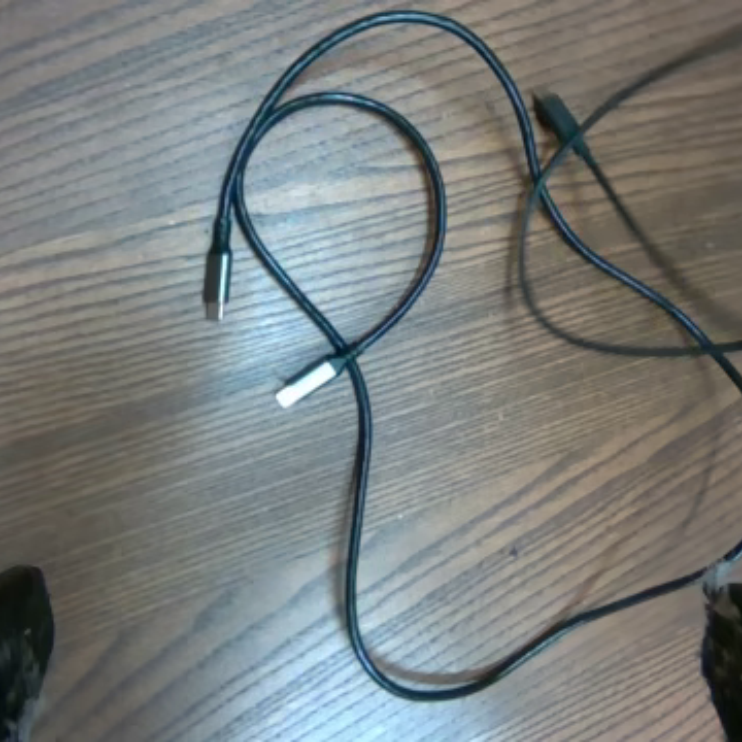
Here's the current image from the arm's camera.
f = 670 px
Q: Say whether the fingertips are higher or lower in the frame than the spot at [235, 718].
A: In the frame, the fingertips appear higher than the spot at [235, 718].
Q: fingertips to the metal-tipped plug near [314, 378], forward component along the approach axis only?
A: The metal-tipped plug near [314, 378] is 19.5 cm ahead.
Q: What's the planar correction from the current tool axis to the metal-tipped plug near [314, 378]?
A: You'd move 3.2 cm to the left and 6.1 cm down.
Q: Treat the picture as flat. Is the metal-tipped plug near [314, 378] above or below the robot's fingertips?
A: The metal-tipped plug near [314, 378] appears above the robot's fingertips in the picture.
